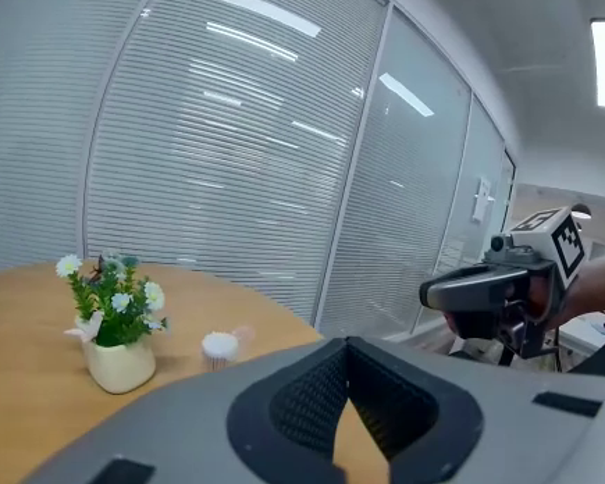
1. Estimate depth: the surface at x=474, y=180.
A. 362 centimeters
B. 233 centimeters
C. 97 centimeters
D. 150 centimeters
D. 150 centimeters
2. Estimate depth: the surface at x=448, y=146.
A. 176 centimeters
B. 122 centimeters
B. 122 centimeters
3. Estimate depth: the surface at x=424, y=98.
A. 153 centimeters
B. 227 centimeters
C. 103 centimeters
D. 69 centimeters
C. 103 centimeters
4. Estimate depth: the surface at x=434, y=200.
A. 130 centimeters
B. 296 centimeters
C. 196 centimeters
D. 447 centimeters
A. 130 centimeters
